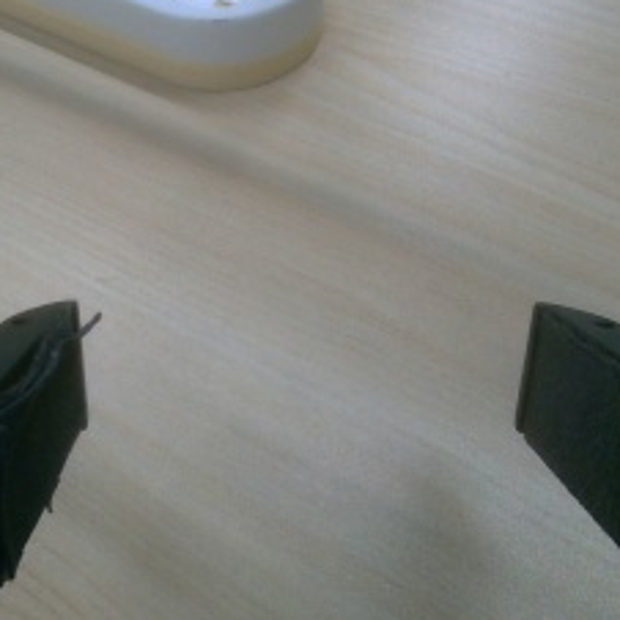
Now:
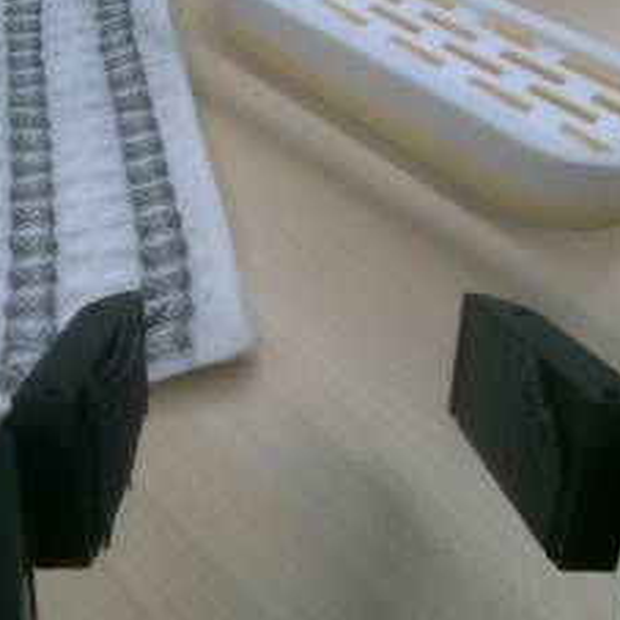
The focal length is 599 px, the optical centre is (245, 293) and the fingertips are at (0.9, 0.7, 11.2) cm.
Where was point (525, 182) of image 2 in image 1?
[180, 51]
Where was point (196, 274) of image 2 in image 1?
out of view
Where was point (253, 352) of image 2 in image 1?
out of view
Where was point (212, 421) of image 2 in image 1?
out of view
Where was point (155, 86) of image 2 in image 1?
out of view
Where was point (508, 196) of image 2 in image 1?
[175, 69]
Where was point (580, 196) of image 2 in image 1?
[227, 53]
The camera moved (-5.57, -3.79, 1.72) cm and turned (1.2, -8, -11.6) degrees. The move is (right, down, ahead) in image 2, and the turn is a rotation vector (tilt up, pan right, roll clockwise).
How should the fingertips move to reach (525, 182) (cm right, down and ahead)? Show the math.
Match in image 1: (180, 51)
Lens distortion: small
Without the rotation = (180, 51) rotated by (-1.2, 8, 11.6) degrees = (312, 66)
Disparity in x = 312 - 525 = -213 px
Pixels from centre = 312 - 245 = 67 px
Depth = (focal length · move right - pixels from centre · move ahead) / disparity = (599 · (-5.57) - 67 · 1.72) / (-213) = (-3336.43 - 115.24) / (-213) = -3451.67 / (-213) = 16.2 cm
Right of the camera = (x - centre x) · depth / focal length = (525 - 245) · 16.2 / 599 = 7.6 cm
Down from the camera = (y - centre y) · depth / focal length = (182 - 293) · 16.2 / 599 = -3.0 cm
Offset = (right, down, depth) - fingertips = (7.6, -3.0, 16.2) - (0.9, 0.7, 11.2) = (6.7, -3.7, 5.0) cm
Would the fingertips close on that exact spot? no
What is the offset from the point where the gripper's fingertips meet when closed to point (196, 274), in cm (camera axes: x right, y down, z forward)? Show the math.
Match in image 1: out of view, so can't triangulate
Estimated depth ≈ 15.6 cm
Right of the camera = (x - centre x) · depth / focal length = (196 - 245) · 15.6 / 599 = -1.3 cm
Down from the camera = (y - centre y) · depth / focal length = (274 - 293) · 15.6 / 599 = -0.5 cm
Offset = (right, down, depth) - fingertips = (-1.3, -0.5, 15.6) - (0.9, 0.7, 11.2) = (-2.2, -1.2, 4.4) cm
Would the fingertips close on that exact spot? no
